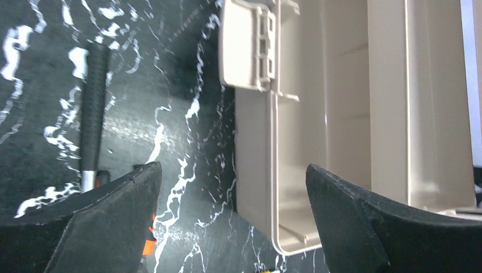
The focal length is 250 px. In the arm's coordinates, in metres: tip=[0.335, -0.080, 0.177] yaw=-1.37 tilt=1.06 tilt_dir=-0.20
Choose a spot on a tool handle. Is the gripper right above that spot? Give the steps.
Tool handle: pixel (99, 51)
Spot straight below the gripper: (153, 161)
Gap right in the image ≈ -0.059 m
Gap up in the image ≈ 0.114 m
Image right, in the arm's axes = (cos(yaw), sin(yaw)) = (cos(-1.37), sin(-1.37)) = (0.199, -0.980)
Image up, in the arm's axes = (-sin(yaw), cos(yaw)) = (0.980, 0.199)
Move = gap right × image right + gap up × image up = -0.059 × (0.199, -0.980) + 0.114 × (0.980, 0.199) = (0.100, 0.081) m
Goal = tip + move = (0.335, -0.080) + (0.100, 0.081) = (0.435, 0.001) m
Length of the move = √(0.100² + 0.081²) = 0.129 m
Lined up (within 0.02 m)? 0.129 ≥ 0.02, so no
